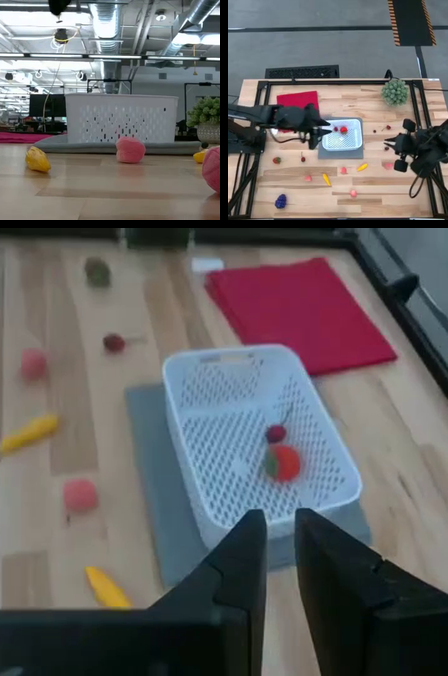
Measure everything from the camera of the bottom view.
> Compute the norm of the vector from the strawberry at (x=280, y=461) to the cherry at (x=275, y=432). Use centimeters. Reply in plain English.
The vector from the strawberry at (x=280, y=461) to the cherry at (x=275, y=432) has a length of 5.0 centimeters.
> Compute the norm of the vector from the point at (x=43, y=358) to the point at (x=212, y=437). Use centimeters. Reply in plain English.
The vector from the point at (x=43, y=358) to the point at (x=212, y=437) has a length of 21.0 centimeters.
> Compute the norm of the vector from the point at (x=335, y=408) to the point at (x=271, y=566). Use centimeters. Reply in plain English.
The vector from the point at (x=335, y=408) to the point at (x=271, y=566) has a length of 23.9 centimeters.
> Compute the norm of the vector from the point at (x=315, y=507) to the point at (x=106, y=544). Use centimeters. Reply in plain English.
The vector from the point at (x=315, y=507) to the point at (x=106, y=544) has a length of 21.5 centimeters.
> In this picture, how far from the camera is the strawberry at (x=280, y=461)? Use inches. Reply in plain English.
The distance from the camera to the strawberry at (x=280, y=461) is 16.6 inches.
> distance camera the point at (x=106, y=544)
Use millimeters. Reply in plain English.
The distance between the lens and the point at (x=106, y=544) is 380 millimeters.
